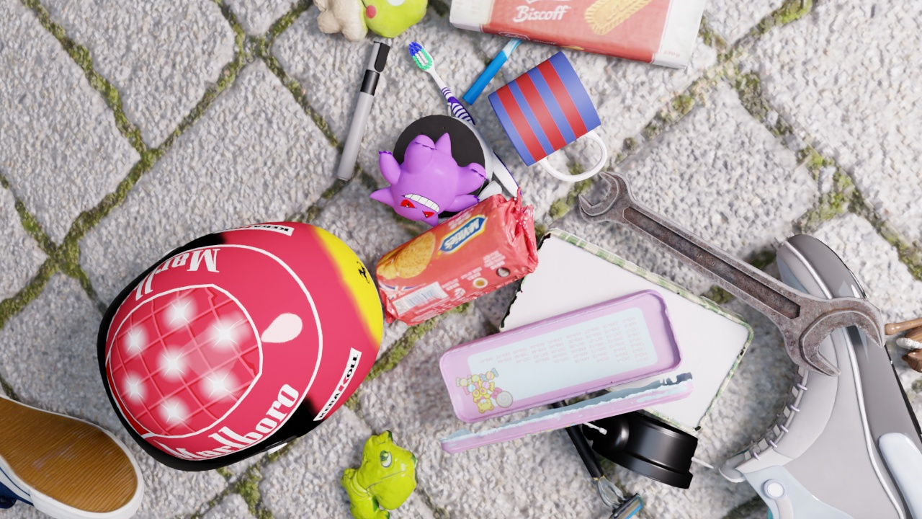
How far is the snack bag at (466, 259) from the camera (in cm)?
60.9
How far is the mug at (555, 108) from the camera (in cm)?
60.4
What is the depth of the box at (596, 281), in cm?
61.0
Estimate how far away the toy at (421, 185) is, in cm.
59.3
